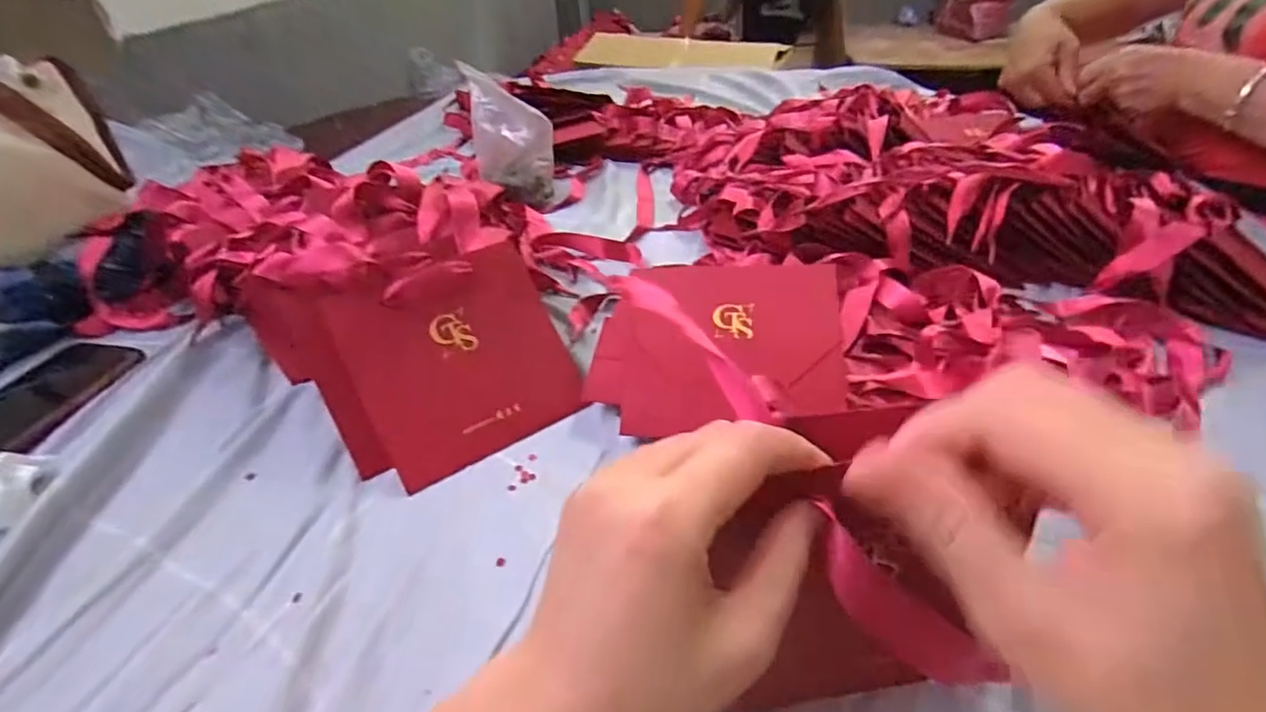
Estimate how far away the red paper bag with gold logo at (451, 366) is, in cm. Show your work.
Edge pixels: (330, 295), (426, 487)
Actual span: about 15.1 cm
Span in the image = sqrt((426 - 330)^2 + (487 - 295)^2) = 215 px
Focal length: about 580 px
Depth = focal length * actual span / span in the image = 580 * 15.1 / 215 = 40.7 cm
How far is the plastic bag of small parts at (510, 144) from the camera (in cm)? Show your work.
Edge pixels: (457, 61), (546, 206)
Actual span: about 20.2 cm
Span in the image = sqrt((546 - 457)^2 + (206 - 61)^2) = 170 px
Depth = focal length * actual span / span in the image = 580 * 20.2 / 170 = 68.9 cm
